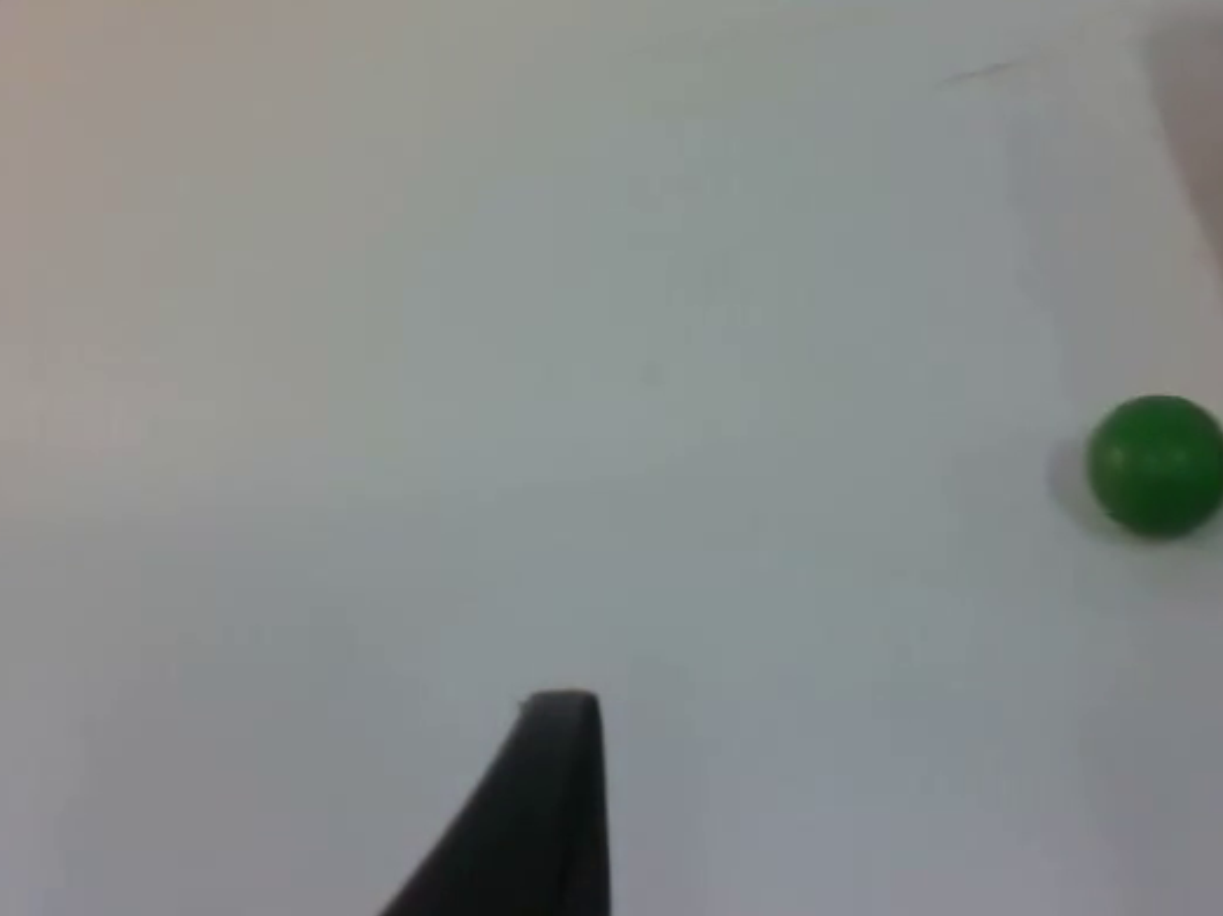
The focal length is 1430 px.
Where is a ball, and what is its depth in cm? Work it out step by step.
Pixel: (1160, 469)
Edge pixels: (1162, 397), (1162, 537)
Size in pixels = 537 − 397 = 140 px
True size ≈ 4.5 cm
Depth = focal length × true size / size in pixels = 1430 × 4.5 / 140 = 46.0 cm
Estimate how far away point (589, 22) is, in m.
0.659
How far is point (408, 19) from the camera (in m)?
0.666
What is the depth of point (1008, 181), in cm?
57.7
